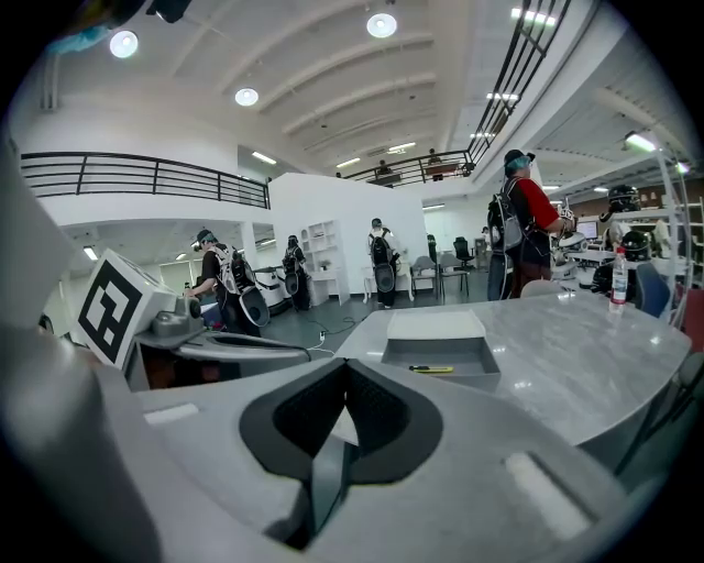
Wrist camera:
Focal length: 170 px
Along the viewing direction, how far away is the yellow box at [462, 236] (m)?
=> I don't see any yellow box in this image.
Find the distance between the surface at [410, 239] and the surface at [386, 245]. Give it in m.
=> Around 0.91 m, point to point.
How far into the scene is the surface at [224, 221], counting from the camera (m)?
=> The camera is 3.28 m from the surface at [224, 221].
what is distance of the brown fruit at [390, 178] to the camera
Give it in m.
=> I can't answer that: there isn't a brown fruit in the photo.
